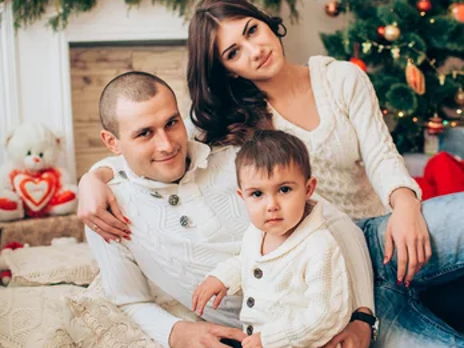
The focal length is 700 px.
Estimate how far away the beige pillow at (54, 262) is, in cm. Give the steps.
Edge pixels: (0, 263), (96, 264)
Real span ≈ 32.7 cm
Span in the image = √((96 - 0)² + (264 - 263)²) = 96 px
Distance from the camera = focal length · real span / span in the image = 700 · 32.7 / 96 = 238.4 cm
